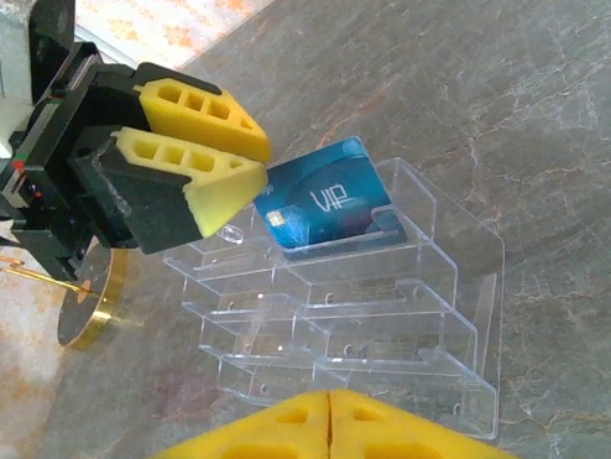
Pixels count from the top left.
**Length of the straight line joining the blue card at <325, 203> and point <308, 58>, in centimetres? Tell me briefly.**
Somewhere around 32.0 centimetres.

**Say which is more distant from the camera: point <14, 60> or point <473, 374>. Tell me briefly.**
The farther one is point <473, 374>.

**What's the camera's distance to the blue card at <325, 203>, in centimetres? Tell me briefly.**
23.4 centimetres, roughly.

**Is the camera closer to point <59, 389> than to point <478, 321>?**
Nope

